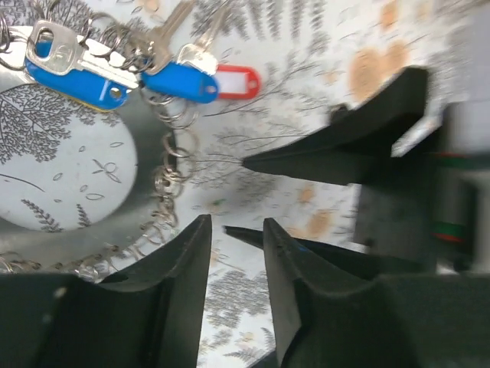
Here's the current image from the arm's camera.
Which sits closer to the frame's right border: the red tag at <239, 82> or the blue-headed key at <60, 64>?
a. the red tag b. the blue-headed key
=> a. the red tag
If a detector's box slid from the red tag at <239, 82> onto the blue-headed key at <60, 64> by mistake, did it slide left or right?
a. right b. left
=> b. left
